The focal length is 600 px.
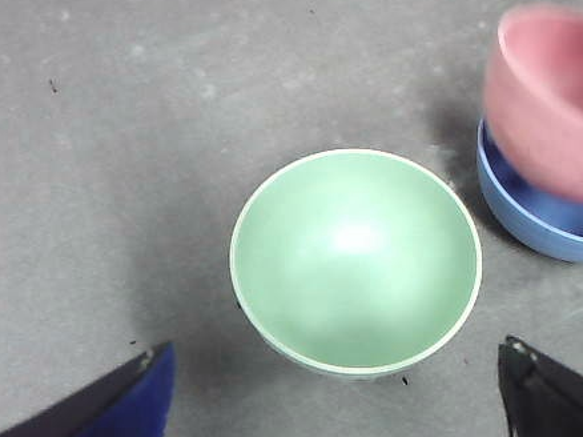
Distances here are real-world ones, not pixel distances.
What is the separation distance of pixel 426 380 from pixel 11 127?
38.9cm

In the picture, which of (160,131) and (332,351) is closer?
(332,351)

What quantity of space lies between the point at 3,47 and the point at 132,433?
0.549 metres

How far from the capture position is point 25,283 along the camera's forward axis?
44.5 centimetres

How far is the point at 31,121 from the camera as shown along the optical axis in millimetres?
523

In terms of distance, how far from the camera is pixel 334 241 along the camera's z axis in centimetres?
43.1

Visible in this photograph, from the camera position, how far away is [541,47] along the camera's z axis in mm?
392

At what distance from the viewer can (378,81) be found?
524 millimetres

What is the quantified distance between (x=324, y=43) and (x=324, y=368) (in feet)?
1.094

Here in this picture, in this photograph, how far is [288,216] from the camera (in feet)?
1.334

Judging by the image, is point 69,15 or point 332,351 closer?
point 332,351

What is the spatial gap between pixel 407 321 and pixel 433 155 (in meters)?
0.157

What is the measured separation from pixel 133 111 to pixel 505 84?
312 millimetres

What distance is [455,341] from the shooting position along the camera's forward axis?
40.0 centimetres

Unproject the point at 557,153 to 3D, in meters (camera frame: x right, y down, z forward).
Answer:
(0.144, -0.035, 0.321)

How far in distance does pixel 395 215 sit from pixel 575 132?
0.445 ft

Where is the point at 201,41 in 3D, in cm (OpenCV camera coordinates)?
(-8.0, -15.9, 56.1)

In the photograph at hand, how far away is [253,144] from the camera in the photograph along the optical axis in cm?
49.7

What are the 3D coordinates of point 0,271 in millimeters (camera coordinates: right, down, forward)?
(-207, 38, 451)

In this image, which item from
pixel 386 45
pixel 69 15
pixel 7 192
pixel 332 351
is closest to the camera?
pixel 332 351

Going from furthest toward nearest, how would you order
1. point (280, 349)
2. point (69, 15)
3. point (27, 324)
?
point (69, 15)
point (27, 324)
point (280, 349)

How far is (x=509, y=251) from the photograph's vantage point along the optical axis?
17.01 inches
